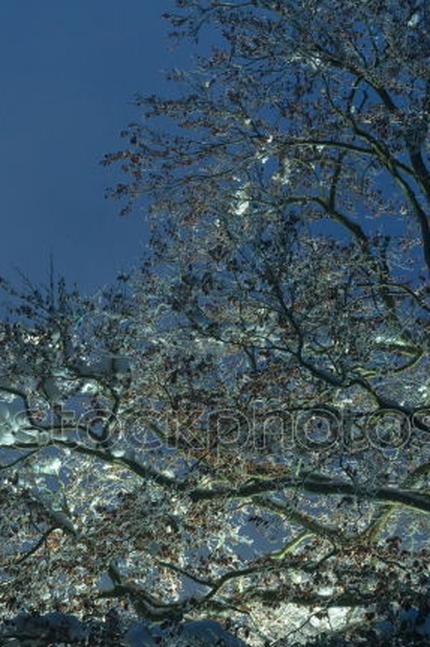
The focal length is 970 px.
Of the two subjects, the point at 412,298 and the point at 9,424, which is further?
the point at 412,298

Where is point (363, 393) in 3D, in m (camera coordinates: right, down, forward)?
(1.14, 0.54, 7.48)

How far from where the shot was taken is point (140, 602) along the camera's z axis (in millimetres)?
5739

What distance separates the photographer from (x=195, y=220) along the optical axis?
8231mm

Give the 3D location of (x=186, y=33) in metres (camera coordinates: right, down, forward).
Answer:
(-0.24, -2.38, 8.41)

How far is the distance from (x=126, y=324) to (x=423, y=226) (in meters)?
2.47

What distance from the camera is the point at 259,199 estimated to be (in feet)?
25.4

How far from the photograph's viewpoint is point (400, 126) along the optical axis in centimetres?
766

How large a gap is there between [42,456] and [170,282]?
159 centimetres

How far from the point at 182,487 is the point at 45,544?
983 mm

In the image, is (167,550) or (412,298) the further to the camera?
(412,298)

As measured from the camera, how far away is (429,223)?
7886 mm

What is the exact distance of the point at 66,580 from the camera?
621cm

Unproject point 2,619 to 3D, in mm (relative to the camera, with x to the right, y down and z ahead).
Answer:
(-1148, 1593, 5085)

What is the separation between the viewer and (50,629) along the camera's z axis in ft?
15.6

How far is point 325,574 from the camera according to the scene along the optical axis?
6.63 metres

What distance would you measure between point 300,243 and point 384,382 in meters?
1.64

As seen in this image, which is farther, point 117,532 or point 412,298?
point 412,298

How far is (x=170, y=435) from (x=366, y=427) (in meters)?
1.39

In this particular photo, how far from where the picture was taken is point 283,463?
646cm

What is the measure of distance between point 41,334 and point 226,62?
308 cm
